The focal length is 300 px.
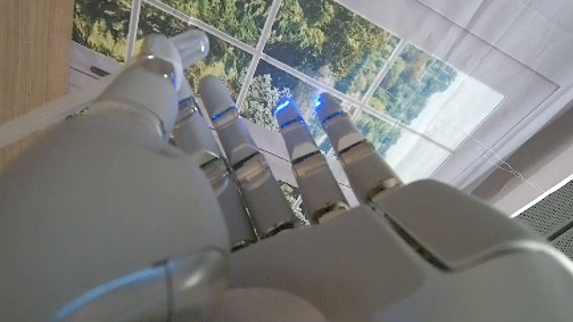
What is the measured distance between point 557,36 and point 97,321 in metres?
0.595

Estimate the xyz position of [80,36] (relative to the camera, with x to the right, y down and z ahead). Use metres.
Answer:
(-0.338, -0.187, 0.473)

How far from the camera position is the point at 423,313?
54 millimetres

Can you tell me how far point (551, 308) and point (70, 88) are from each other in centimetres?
65.6

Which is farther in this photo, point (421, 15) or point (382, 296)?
point (421, 15)

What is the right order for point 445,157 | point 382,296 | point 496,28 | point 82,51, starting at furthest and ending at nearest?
point 445,157 → point 82,51 → point 496,28 → point 382,296

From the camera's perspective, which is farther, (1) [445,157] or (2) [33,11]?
(1) [445,157]

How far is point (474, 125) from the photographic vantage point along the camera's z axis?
1.706 ft

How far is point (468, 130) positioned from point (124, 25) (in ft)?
1.956

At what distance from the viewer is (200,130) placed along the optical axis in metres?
0.132

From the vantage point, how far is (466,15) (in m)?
0.428

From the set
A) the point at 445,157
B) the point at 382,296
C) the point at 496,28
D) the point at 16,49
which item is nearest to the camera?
the point at 382,296

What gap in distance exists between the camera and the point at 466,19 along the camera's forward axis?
1.412ft

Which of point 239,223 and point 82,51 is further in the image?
point 82,51

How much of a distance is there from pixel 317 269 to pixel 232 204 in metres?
0.062

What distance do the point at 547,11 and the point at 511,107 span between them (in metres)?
0.134

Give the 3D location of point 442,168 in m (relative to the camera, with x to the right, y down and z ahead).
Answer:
(0.295, 0.014, 0.576)

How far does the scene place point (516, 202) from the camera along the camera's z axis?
572mm

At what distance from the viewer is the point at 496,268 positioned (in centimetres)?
5.6

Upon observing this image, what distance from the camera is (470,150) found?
54.8 centimetres

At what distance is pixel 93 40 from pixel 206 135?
477mm

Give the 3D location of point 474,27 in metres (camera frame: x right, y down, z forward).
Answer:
(0.268, -0.177, 0.436)

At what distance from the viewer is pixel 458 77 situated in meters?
0.477
